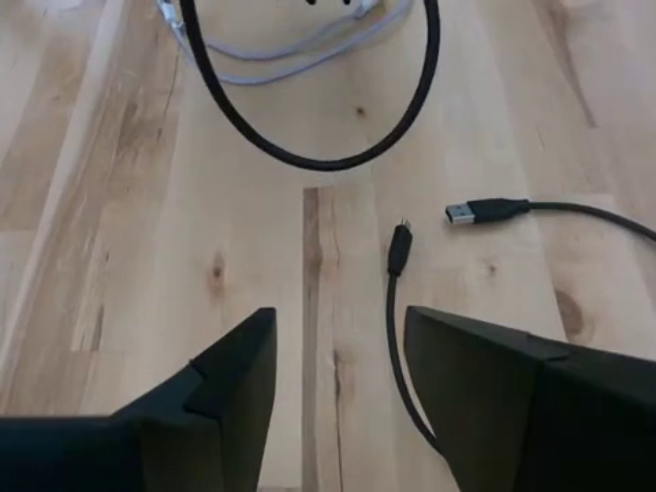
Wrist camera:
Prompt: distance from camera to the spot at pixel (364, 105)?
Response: The camera is 30.1 centimetres from the spot at pixel (364, 105).

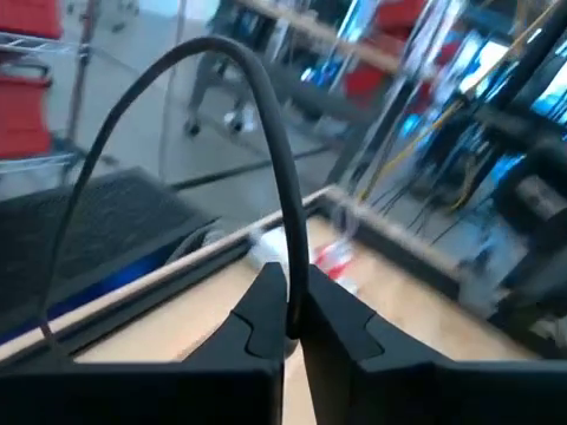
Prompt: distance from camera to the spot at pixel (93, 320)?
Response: The camera is 31.8 centimetres from the spot at pixel (93, 320).

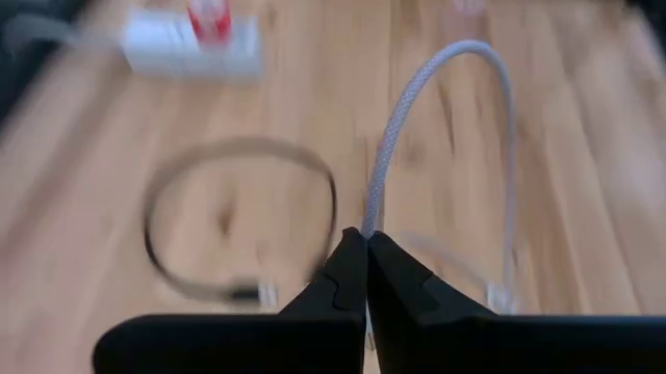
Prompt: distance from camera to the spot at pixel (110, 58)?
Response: The camera is 35.5 centimetres from the spot at pixel (110, 58).

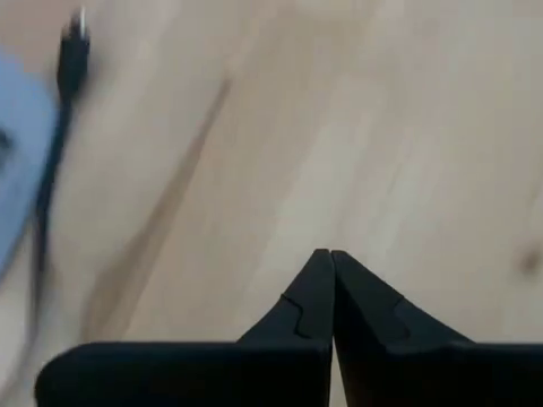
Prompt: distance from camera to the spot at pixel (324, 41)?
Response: The camera is 15.8 centimetres from the spot at pixel (324, 41).

